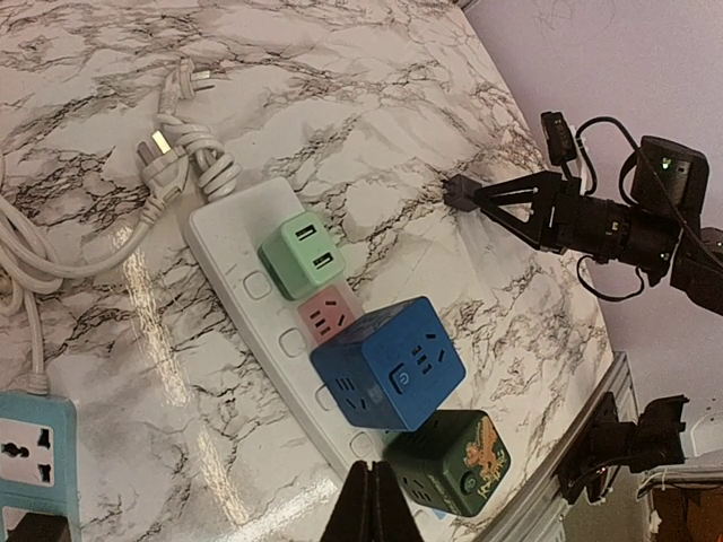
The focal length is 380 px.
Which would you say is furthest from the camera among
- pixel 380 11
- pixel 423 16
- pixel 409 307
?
pixel 423 16

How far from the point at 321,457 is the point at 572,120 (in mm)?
612

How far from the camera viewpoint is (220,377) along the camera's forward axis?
0.229 m

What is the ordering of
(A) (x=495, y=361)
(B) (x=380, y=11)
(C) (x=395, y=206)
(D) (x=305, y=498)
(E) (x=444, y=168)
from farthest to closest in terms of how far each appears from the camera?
(B) (x=380, y=11)
(E) (x=444, y=168)
(A) (x=495, y=361)
(C) (x=395, y=206)
(D) (x=305, y=498)

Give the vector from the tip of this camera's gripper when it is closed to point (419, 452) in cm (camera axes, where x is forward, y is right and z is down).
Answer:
(12.9, 3.1, 5.6)

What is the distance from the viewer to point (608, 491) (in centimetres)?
45.4

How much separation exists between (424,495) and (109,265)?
0.822 ft

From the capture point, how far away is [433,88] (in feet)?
1.442

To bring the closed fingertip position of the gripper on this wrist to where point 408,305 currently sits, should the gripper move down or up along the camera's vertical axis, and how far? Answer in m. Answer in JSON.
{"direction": "up", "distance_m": 0.038}

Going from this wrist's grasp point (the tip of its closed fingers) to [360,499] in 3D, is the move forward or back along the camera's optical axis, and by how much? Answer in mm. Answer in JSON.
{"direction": "back", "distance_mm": 21}

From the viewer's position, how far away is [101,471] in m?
0.171

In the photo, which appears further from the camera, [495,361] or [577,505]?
[577,505]

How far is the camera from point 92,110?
213mm

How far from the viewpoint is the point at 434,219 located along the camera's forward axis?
37.5cm

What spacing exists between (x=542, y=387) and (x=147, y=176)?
450mm

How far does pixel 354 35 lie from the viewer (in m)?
0.387

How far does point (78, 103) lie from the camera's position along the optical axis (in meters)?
0.208

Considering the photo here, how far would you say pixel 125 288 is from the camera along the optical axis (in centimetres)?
20.8

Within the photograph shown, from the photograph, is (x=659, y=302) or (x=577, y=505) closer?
(x=577, y=505)

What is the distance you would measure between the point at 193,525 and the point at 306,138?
31.1 centimetres

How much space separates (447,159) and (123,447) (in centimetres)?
40.9

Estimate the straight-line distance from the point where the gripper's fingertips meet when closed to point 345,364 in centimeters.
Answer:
11.2

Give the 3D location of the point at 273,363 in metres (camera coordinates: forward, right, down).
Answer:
(0.224, -0.058, 0.052)

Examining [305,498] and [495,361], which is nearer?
[305,498]

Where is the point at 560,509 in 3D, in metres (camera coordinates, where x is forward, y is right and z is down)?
(0.385, 0.247, 0.297)

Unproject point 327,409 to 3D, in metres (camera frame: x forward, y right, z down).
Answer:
(0.231, -0.026, 0.083)

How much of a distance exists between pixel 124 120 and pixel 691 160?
45.7 centimetres
